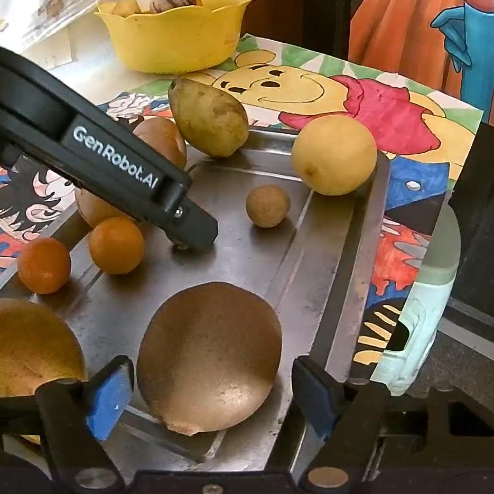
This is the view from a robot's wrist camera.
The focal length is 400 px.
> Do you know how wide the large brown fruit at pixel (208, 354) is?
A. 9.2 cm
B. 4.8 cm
B. 4.8 cm
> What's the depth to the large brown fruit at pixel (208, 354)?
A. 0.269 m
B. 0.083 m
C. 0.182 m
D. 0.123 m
D. 0.123 m
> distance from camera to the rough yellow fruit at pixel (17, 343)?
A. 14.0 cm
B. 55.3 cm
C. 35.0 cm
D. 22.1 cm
A. 14.0 cm
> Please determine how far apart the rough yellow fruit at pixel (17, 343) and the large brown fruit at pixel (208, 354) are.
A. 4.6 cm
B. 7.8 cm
B. 7.8 cm
